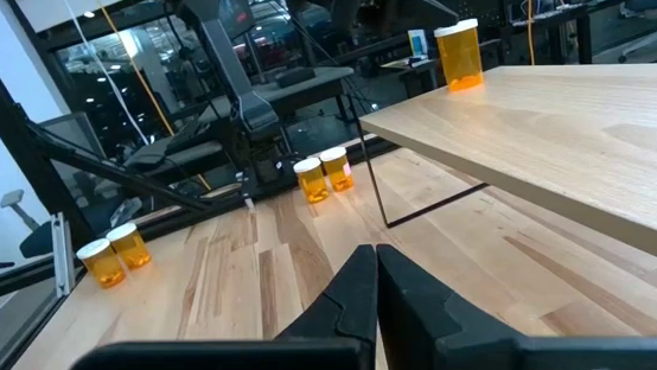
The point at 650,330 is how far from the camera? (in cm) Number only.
24.9
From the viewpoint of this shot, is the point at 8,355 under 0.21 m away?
No.
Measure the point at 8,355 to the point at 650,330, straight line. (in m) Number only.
0.673
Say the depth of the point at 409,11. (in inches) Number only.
16.6
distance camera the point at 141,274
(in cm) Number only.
60.4
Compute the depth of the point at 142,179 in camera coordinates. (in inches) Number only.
28.3
